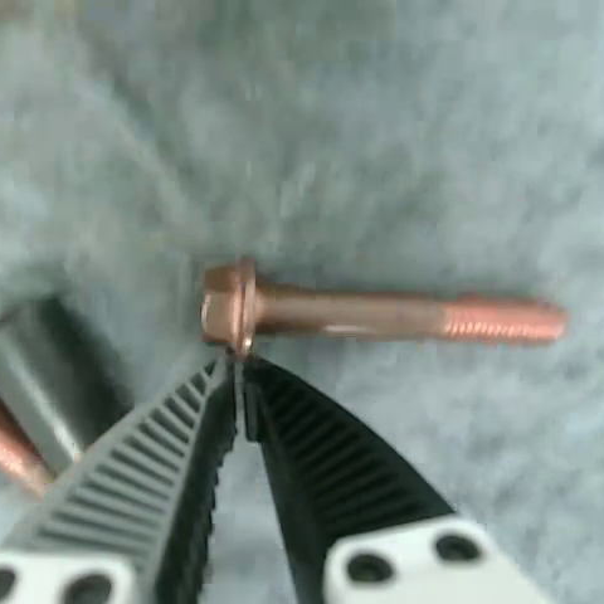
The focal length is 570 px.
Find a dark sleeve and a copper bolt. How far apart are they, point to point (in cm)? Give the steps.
Dark sleeve: pixel (40, 376), depth: about 11.1 cm
Copper bolt: pixel (384, 316), depth: about 11.0 cm
Gap across the image: about 6.8 cm
Depth gap = 11.1 - 11.0 = 0.1 cm
Total distance = sqrt(gap across the image^2 + depth gap^2) = sqrt(6.8^2 + 0.1^2) = 6.8 cm
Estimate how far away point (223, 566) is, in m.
0.138
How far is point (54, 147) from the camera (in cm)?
10.5
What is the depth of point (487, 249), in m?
0.108
